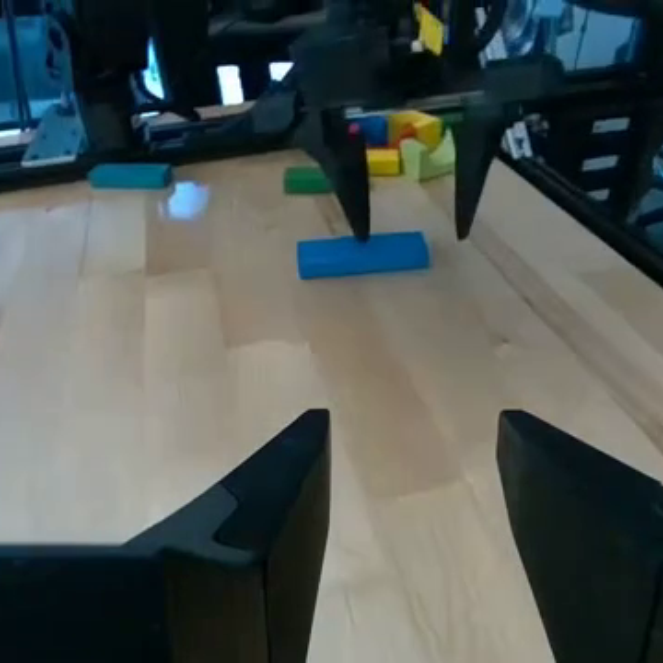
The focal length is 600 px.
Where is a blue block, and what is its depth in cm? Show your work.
Location: (334, 256)
Edge pixels: (297, 260), (427, 249)
Size in the image = sqrt((427 - 297)**2 + (260 - 249)**2) = 130 px
Real size ~ 9.0 cm
Distance from the camera = focal length * real size / size in the image = 600 * 9.0 / 130 = 41.5 cm
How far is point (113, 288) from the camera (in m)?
0.414
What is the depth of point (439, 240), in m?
0.447
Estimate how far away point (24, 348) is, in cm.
36.4
